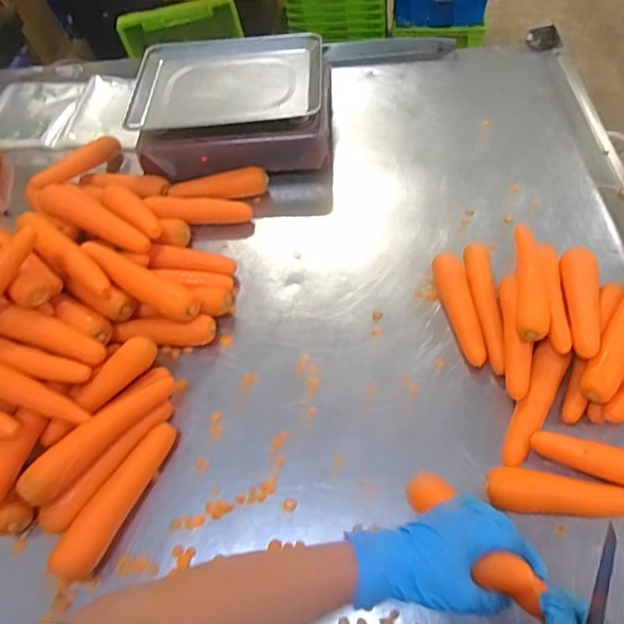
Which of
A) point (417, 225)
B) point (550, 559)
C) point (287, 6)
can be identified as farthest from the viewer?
point (287, 6)

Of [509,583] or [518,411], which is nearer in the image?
[509,583]

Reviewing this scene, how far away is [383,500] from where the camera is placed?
22.97 inches

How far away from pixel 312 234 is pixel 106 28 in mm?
1745

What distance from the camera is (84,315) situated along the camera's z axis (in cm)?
68.4

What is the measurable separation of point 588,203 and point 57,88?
1.083 m

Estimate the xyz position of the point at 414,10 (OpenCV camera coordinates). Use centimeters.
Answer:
(41.8, -122.2, 186.4)

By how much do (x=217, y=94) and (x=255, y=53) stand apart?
0.122 metres

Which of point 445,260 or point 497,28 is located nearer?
point 445,260

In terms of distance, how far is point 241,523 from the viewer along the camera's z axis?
0.593 m

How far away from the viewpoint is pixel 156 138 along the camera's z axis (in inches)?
33.11

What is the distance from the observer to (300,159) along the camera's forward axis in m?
0.831

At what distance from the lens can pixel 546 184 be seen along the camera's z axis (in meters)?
0.773

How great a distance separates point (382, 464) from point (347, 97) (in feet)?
2.327

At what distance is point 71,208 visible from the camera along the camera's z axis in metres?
0.744

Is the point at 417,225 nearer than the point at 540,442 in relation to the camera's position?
No

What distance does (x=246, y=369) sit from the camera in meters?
0.691

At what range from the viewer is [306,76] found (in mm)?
834

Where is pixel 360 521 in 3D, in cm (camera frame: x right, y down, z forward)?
(5.9, 23.4, 57.5)

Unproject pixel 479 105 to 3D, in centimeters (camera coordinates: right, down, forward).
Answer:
(32.5, -39.9, 89.0)

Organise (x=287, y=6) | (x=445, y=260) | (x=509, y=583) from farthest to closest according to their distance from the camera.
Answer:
(x=287, y=6)
(x=445, y=260)
(x=509, y=583)

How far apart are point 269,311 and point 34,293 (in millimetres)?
289

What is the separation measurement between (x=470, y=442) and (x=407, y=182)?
1.482 ft
